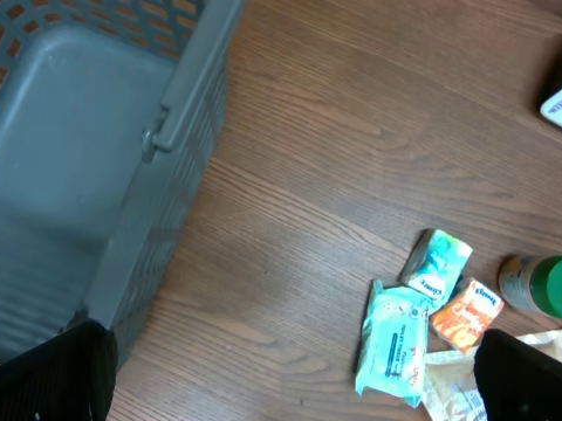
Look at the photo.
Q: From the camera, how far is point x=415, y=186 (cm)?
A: ~46.1 centimetres
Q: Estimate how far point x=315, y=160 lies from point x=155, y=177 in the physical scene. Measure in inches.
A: ~11.5 inches
